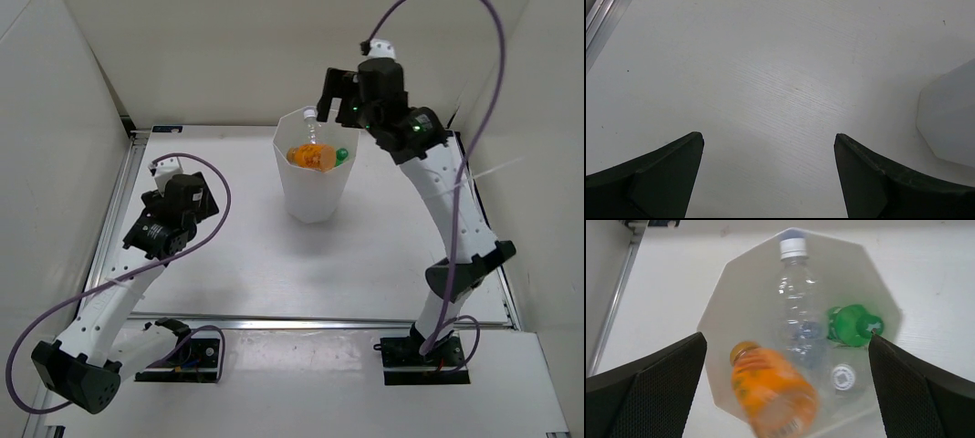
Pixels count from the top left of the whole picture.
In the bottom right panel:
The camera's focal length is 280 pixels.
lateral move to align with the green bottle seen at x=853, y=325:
8.0 cm to the right
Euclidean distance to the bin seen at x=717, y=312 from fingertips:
19.3 cm
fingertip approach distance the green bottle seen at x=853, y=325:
13.4 cm
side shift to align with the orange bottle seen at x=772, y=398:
1.2 cm to the left
